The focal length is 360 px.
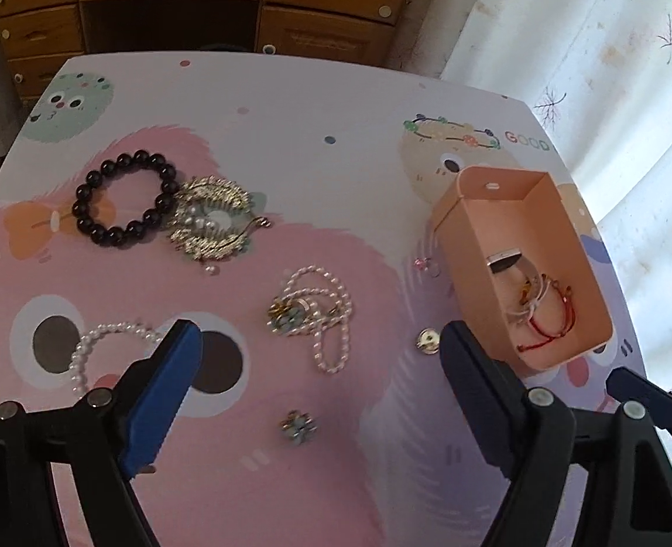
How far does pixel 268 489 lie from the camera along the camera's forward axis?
19.1 cm

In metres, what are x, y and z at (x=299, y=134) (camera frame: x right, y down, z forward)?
(-0.035, -0.131, 0.323)

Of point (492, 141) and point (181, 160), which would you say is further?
point (492, 141)

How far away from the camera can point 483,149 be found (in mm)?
382

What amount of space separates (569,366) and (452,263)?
157 millimetres

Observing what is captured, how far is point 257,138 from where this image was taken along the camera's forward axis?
12.18 inches

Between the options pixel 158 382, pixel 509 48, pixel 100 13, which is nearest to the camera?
pixel 158 382

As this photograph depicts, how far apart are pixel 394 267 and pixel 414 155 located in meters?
0.13

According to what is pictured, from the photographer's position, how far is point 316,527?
18.6cm

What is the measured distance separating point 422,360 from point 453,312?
0.05 meters

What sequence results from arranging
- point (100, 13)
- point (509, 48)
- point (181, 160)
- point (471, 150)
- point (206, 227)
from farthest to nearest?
point (100, 13)
point (509, 48)
point (471, 150)
point (181, 160)
point (206, 227)

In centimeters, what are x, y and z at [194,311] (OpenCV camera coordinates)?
(-9.5, 2.7, 22.9)

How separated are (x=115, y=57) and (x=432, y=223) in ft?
1.37

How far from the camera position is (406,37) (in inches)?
28.58

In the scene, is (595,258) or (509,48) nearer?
(595,258)

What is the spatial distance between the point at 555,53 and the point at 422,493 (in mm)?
579

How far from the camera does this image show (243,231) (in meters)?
0.26

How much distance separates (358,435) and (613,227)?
385 mm

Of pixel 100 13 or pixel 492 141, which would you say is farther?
pixel 100 13

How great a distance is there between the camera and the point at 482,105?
1.412 ft

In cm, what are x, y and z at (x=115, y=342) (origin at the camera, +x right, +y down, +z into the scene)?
(-14.5, 5.1, 20.5)

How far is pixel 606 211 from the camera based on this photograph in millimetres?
361

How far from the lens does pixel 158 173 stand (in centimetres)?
26.7
